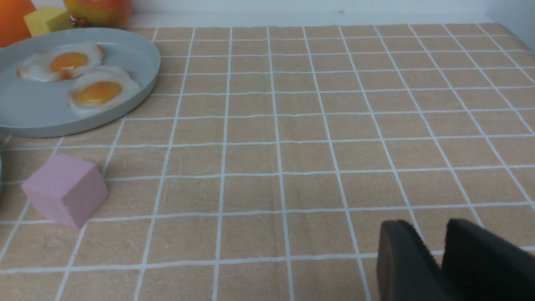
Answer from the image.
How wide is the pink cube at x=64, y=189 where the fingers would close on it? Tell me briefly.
The pink cube at x=64, y=189 is roughly 5 centimeters across.
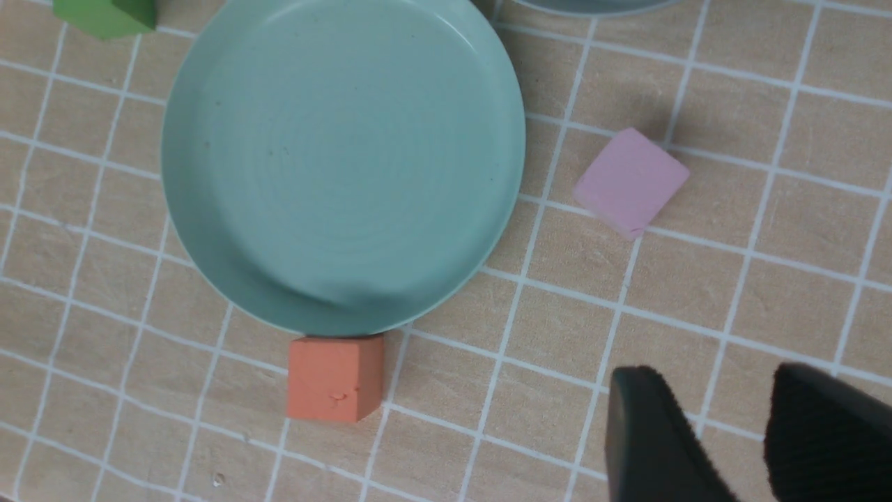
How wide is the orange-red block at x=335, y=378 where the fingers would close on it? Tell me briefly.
The orange-red block at x=335, y=378 is roughly 5 centimeters across.
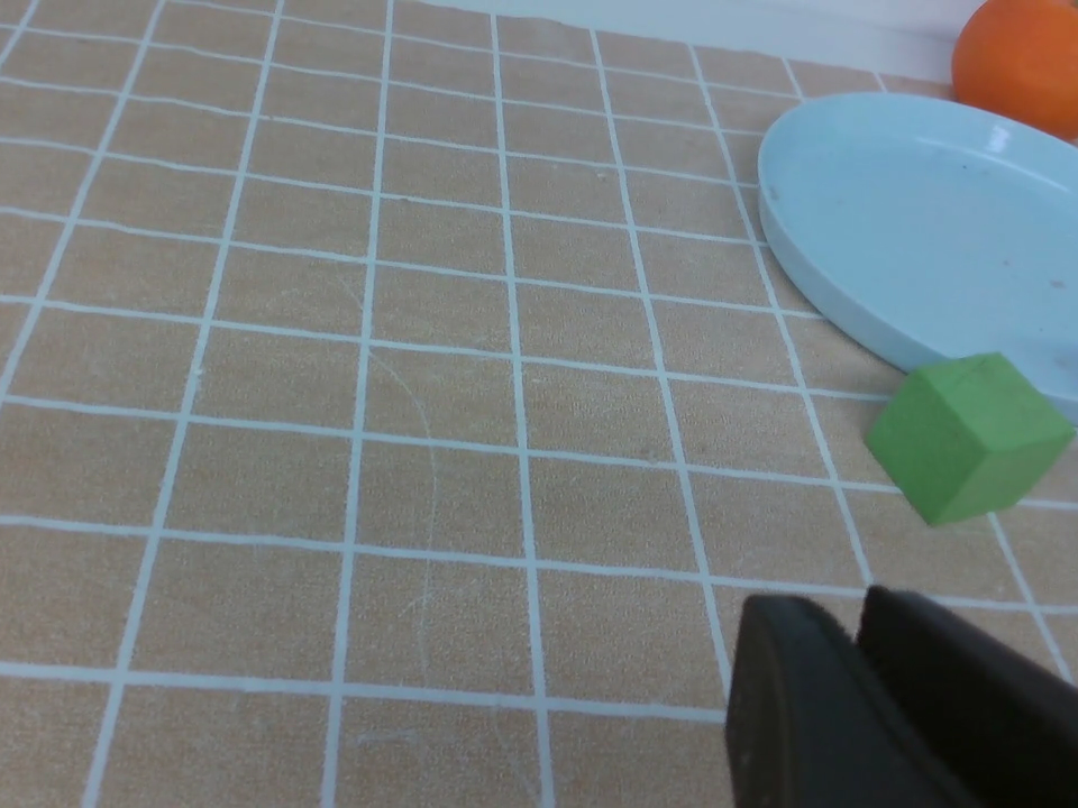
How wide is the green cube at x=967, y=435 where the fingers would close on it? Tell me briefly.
The green cube at x=967, y=435 is roughly 5 centimeters across.
